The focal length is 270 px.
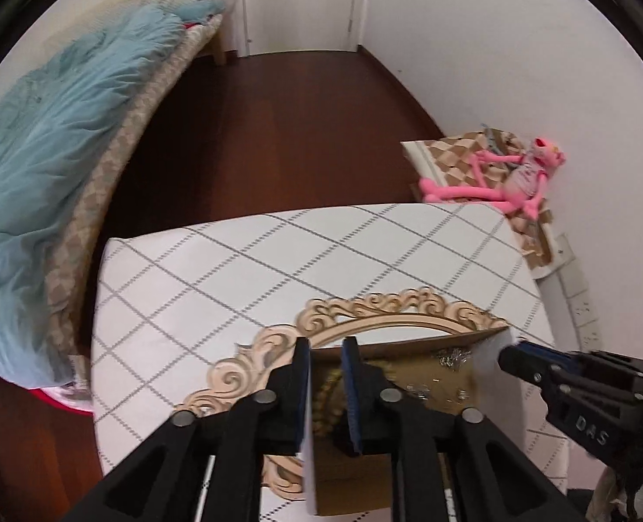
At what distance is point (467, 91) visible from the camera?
0.803m

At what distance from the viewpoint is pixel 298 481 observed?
0.591 feet

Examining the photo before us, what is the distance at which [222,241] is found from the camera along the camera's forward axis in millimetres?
290

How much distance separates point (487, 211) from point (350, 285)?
0.819 feet

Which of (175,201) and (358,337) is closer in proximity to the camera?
(358,337)

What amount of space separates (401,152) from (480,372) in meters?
1.077

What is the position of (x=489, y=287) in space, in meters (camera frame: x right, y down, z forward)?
(0.207, 0.030, 0.283)

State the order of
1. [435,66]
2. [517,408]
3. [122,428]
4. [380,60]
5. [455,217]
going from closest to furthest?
[517,408] < [122,428] < [455,217] < [435,66] < [380,60]

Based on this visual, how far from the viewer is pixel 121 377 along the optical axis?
0.677 feet

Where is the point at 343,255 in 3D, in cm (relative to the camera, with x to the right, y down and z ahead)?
(2.4, -0.6, 29.0)

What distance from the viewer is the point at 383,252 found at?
0.295 metres

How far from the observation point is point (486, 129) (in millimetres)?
710

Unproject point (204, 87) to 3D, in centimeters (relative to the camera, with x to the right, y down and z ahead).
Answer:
(-75.0, -113.0, 134.4)

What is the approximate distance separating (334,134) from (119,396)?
3.931 ft

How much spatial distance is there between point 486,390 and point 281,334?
0.699 ft

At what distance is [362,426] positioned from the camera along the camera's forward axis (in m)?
0.068

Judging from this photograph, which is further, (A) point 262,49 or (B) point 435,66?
(A) point 262,49

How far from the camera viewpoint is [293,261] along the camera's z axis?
0.929 feet

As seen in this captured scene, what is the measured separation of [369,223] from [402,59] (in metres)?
1.513

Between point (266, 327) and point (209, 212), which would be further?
point (209, 212)

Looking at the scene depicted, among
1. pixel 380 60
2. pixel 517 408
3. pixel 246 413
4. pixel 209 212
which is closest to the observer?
pixel 246 413

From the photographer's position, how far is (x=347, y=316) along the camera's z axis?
0.259 m

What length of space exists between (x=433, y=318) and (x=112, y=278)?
0.381m
